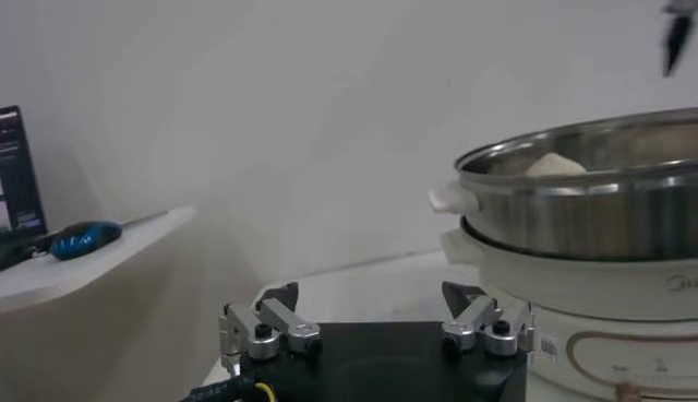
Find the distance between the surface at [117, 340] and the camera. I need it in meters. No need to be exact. I'd estimate 0.84 meters.
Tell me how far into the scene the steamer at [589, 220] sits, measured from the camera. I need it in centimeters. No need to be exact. I'd estimate 28 centimeters.
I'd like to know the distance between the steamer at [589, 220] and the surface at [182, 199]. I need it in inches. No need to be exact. Just about 28 inches.
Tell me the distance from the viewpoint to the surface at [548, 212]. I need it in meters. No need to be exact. 0.30 meters.
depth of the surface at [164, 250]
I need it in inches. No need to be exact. About 31 inches.
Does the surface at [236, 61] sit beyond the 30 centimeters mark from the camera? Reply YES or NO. YES
